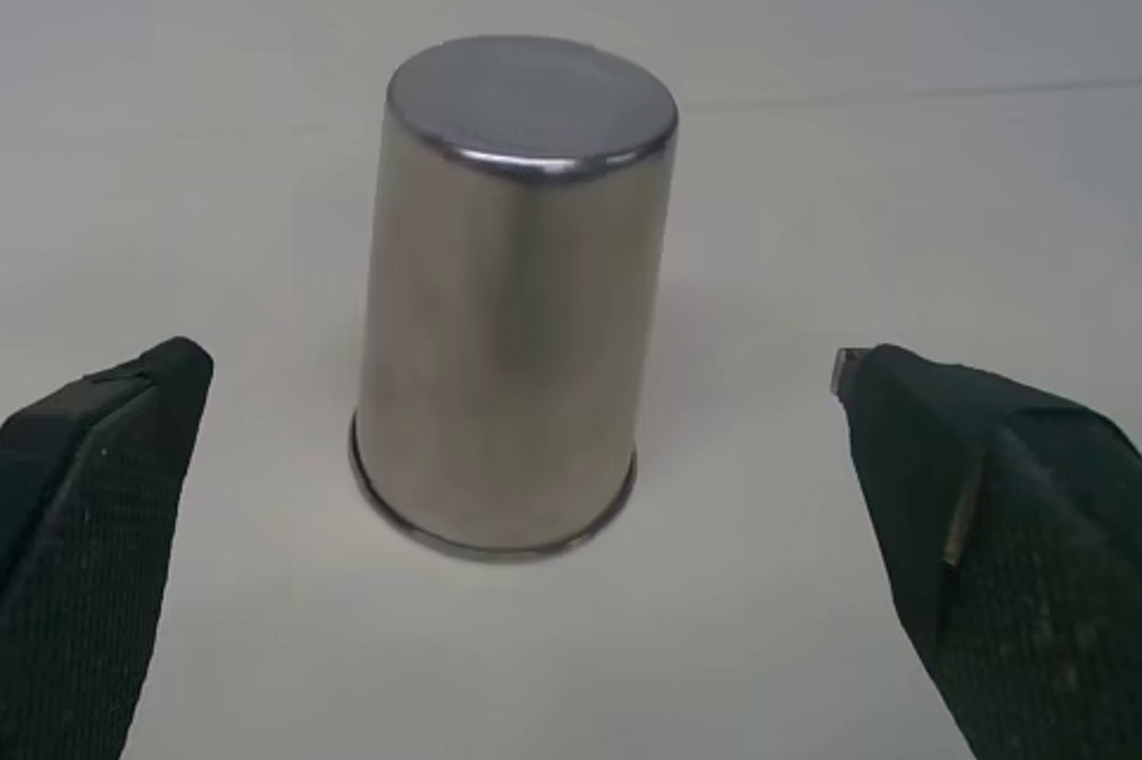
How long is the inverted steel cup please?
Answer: around 10.6 centimetres
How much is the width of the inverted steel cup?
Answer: around 5.6 centimetres
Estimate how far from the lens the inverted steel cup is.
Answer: around 16.7 centimetres
